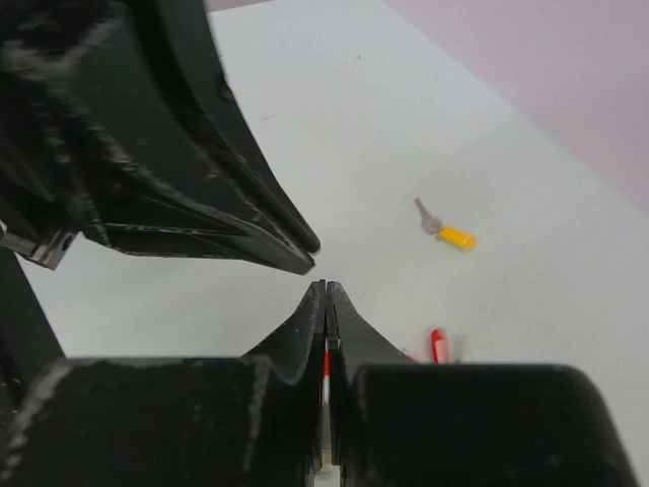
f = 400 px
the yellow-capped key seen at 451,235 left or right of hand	right
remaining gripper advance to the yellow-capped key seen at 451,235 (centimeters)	22.0
